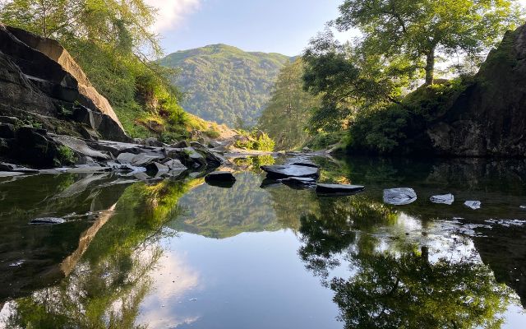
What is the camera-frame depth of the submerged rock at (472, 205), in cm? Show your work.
Opposite edges: (463, 203), (481, 203)
Actual size parallel to the image plane ≈ 28.5 cm
Size in the image = 481 - 463 = 18 px
Focal length ≈ 330 px
Depth = focal length · actual size / size in the image = 330 · 28.5 / 18 = 522.5 cm
